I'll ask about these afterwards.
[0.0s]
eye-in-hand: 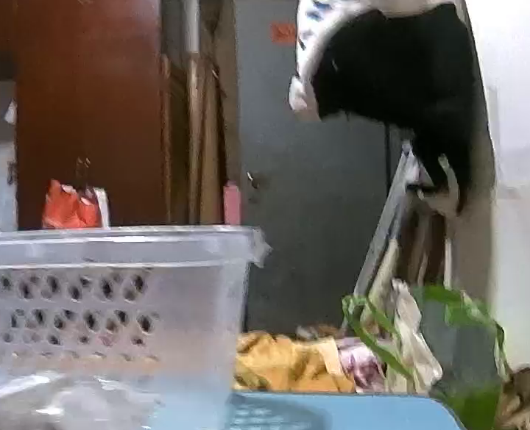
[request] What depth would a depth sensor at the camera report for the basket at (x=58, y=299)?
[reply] Seen from the camera, the basket at (x=58, y=299) lies at a depth of 0.29 m.
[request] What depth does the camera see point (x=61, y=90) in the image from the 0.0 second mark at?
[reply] Point (x=61, y=90) in the image from the 0.0 second mark is at a depth of 2.58 m.
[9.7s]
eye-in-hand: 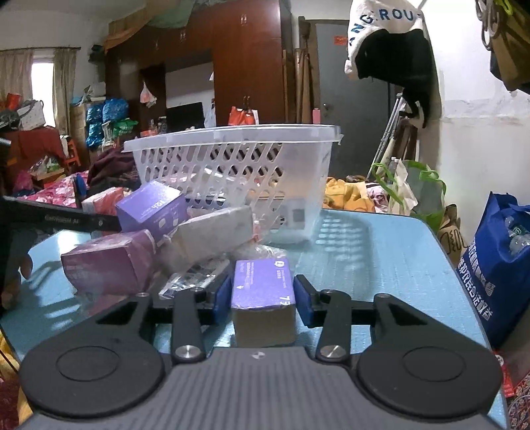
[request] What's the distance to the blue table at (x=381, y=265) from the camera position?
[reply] The z-distance from the camera to the blue table at (x=381, y=265) is 0.23 m.
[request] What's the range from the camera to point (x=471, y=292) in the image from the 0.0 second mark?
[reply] As far as I can tell, point (x=471, y=292) in the image from the 0.0 second mark is 1.44 m from the camera.
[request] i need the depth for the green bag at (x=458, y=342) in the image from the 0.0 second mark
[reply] Seen from the camera, the green bag at (x=458, y=342) in the image from the 0.0 second mark lies at a depth of 0.81 m.
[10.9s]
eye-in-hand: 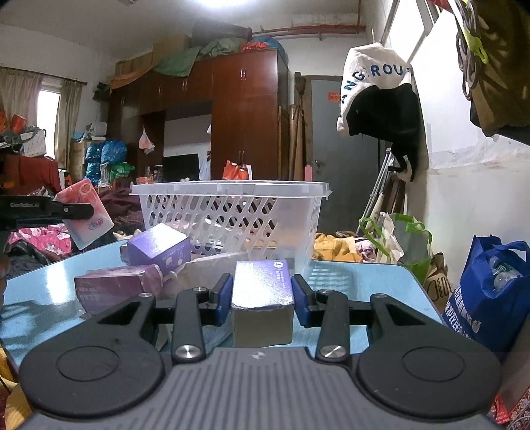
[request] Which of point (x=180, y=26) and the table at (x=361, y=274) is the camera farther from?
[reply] In terms of distance to the camera, between point (x=180, y=26) and the table at (x=361, y=274) the larger belongs to point (x=180, y=26).
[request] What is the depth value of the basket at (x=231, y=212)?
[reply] The estimated depth of the basket at (x=231, y=212) from the camera is 0.29 m.
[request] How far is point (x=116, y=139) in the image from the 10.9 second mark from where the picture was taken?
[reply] The camera is separated from point (x=116, y=139) in the image from the 10.9 second mark by 3.11 m.
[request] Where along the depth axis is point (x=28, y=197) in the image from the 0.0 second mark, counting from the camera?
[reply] From the lens, point (x=28, y=197) in the image from the 0.0 second mark is about 2.60 m away.
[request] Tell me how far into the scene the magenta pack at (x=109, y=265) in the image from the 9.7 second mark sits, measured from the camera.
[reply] The depth of the magenta pack at (x=109, y=265) in the image from the 9.7 second mark is 0.14 m.
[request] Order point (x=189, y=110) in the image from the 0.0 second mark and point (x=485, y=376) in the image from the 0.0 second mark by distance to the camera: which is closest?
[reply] Looking at point (x=189, y=110) in the image from the 0.0 second mark and point (x=485, y=376) in the image from the 0.0 second mark, the camera sits closer to point (x=485, y=376) in the image from the 0.0 second mark.
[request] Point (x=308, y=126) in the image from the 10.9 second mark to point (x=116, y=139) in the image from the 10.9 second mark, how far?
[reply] The actual distance between point (x=308, y=126) in the image from the 10.9 second mark and point (x=116, y=139) in the image from the 10.9 second mark is close to 2.76 m.
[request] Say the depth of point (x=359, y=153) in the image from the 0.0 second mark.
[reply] Looking through the camera, point (x=359, y=153) in the image from the 0.0 second mark is about 2.87 m away.
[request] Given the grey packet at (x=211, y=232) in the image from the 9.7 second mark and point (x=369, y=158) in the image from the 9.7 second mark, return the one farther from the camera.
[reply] Comparing the grey packet at (x=211, y=232) in the image from the 9.7 second mark with point (x=369, y=158) in the image from the 9.7 second mark, the object at greater depth is point (x=369, y=158) in the image from the 9.7 second mark.
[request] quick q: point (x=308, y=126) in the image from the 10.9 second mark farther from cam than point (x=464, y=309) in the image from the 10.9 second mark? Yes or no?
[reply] yes
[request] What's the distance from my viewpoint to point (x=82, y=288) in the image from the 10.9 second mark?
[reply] As far as I can tell, point (x=82, y=288) in the image from the 10.9 second mark is 0.15 m from the camera.
